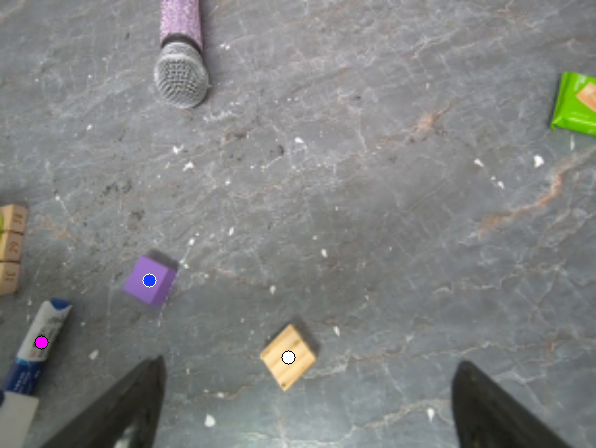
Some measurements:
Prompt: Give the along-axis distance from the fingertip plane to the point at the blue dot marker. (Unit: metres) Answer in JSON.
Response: {"answer_m": 0.129}

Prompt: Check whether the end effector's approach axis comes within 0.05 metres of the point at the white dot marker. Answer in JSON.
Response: {"answer": false}

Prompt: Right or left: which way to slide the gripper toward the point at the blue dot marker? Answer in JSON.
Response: {"answer": "left"}

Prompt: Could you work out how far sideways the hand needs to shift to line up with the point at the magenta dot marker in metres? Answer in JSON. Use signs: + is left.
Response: {"left_m": 0.212}

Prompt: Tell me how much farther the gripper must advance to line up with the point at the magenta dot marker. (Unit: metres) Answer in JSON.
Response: {"answer_m": 0.105}

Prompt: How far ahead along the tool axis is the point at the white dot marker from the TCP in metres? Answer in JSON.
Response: {"answer_m": 0.081}

